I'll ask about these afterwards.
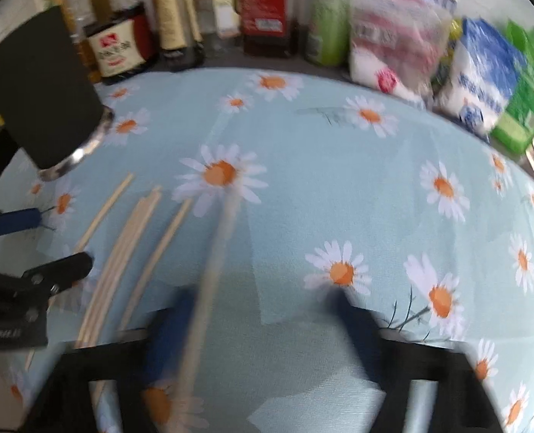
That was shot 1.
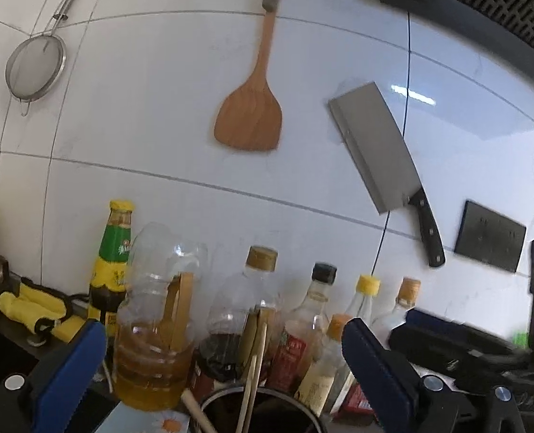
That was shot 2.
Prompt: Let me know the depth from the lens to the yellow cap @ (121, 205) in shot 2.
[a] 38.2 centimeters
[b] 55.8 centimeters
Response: a

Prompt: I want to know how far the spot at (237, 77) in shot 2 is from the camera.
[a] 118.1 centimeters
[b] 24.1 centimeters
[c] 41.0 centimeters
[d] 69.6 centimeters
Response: c

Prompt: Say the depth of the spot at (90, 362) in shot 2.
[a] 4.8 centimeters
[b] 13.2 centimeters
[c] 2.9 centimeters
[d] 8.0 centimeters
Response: d

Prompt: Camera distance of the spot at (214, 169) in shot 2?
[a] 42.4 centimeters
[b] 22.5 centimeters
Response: a

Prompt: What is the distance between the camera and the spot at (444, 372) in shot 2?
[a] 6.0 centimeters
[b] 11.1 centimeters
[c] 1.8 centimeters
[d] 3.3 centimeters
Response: b

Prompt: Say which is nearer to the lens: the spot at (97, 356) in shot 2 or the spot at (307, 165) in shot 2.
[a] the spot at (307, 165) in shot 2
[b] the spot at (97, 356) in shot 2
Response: b

